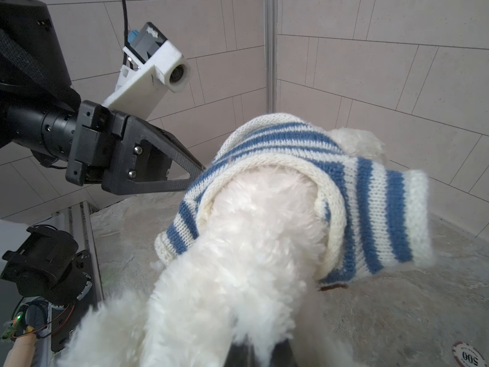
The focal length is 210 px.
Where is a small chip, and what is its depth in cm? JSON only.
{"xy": [468, 354], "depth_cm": 32.5}
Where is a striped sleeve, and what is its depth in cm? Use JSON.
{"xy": [396, 214], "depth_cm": 9.5}
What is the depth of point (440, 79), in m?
0.442
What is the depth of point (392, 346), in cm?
34.0
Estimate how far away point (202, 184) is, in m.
0.132
